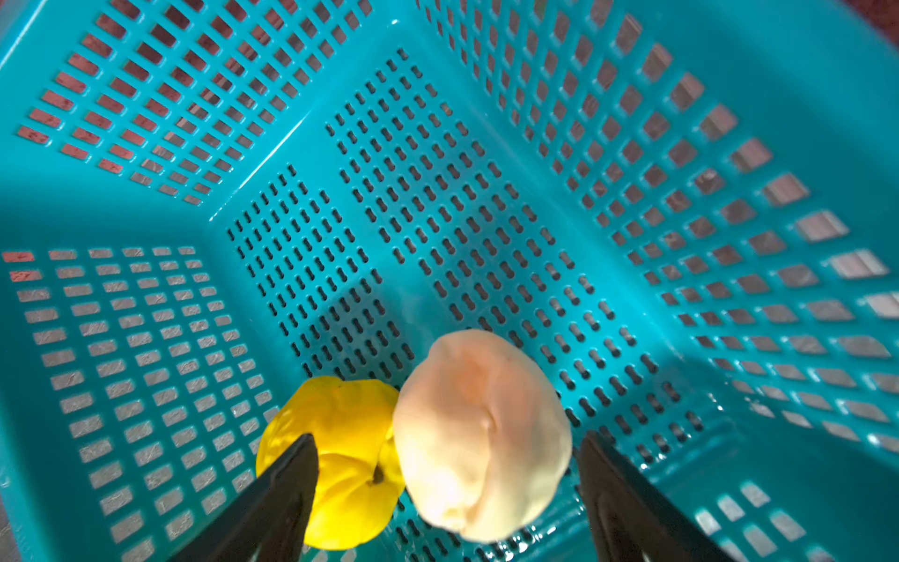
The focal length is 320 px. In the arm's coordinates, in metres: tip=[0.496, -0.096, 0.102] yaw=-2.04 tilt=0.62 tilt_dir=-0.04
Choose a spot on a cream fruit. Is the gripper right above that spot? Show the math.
Cream fruit: pixel (481, 432)
Spot straight below the gripper: (456, 427)
Gap right in the image: about 0.009 m
Gap up in the image: about -0.002 m
Image right, in the arm's axes = (cos(yaw), sin(yaw)) = (cos(-2.04), sin(-2.04)) = (-0.452, -0.892)
Image up, in the arm's axes = (-sin(yaw), cos(yaw)) = (0.892, -0.452)
Move = gap right * image right + gap up * image up = 0.009 * (-0.452, -0.892) + (-0.002) * (0.892, -0.452) = (-0.006, -0.007) m
New position = tip + move = (0.496, -0.096) + (-0.006, -0.007) = (0.490, -0.103) m
Length of the move = sqrt((-0.006)^2 + (-0.007)^2) = 0.009 m
Lined up (within 0.02 m)? 0.009 < 0.02, so yes
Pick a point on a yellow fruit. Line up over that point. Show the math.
Yellow fruit: pixel (340, 438)
Spot straight below the gripper: (456, 427)
Gap right in the image: about -0.052 m
Gap up in the image: about -0.012 m
Image right, in the arm's axes = (cos(yaw), sin(yaw)) = (cos(-2.04), sin(-2.04)) = (-0.452, -0.892)
Image up, in the arm's axes = (-sin(yaw), cos(yaw)) = (0.892, -0.452)
Move = gap right * image right + gap up * image up = -0.052 * (-0.452, -0.892) + (-0.012) * (0.892, -0.452) = (0.013, 0.052) m
New position = tip + move = (0.496, -0.096) + (0.013, 0.052) = (0.509, -0.044) m
Length of the move = sqrt(0.013^2 + 0.052^2) = 0.054 m
Already lined up (within 0.02 m)? 0.054 >= 0.02, so no
